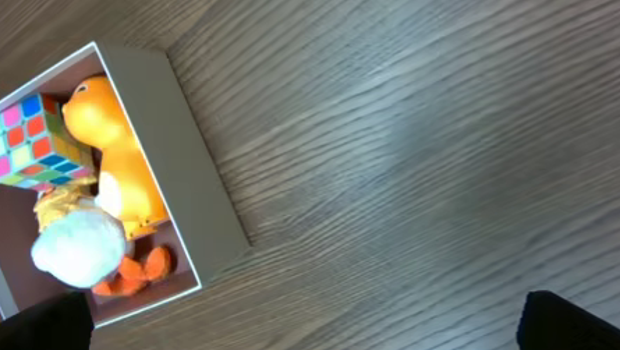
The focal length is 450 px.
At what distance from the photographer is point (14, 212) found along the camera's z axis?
1.354 ft

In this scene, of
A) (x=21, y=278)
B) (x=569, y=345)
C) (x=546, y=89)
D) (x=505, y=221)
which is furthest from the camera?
(x=21, y=278)

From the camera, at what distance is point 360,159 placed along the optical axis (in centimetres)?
36.7

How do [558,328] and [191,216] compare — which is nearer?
[558,328]

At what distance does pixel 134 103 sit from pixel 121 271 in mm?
164

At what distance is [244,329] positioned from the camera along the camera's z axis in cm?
42.1

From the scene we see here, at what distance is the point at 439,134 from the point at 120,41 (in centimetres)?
29.7

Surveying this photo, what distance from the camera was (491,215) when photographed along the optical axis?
13.69 inches

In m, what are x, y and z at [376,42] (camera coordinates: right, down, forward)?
(0.052, -0.103, 0.349)

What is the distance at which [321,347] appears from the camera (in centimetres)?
40.3

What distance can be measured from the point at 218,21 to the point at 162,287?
0.766 feet

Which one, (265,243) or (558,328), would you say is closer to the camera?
(558,328)

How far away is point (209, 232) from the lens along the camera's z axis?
35.1cm

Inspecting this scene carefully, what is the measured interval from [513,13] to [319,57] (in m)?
0.146

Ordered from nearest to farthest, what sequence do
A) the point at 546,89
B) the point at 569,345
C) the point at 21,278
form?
the point at 569,345 → the point at 546,89 → the point at 21,278

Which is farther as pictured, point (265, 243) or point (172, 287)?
point (265, 243)

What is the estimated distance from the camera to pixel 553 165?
1.086 ft

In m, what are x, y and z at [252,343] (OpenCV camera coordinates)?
(-0.053, 0.154, 0.421)

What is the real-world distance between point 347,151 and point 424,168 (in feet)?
0.202

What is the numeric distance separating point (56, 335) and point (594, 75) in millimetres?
351

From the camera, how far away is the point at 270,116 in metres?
0.382

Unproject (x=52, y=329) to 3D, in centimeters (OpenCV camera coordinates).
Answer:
(-4.7, 2.8, 8.3)

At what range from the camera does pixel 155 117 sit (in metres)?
0.342
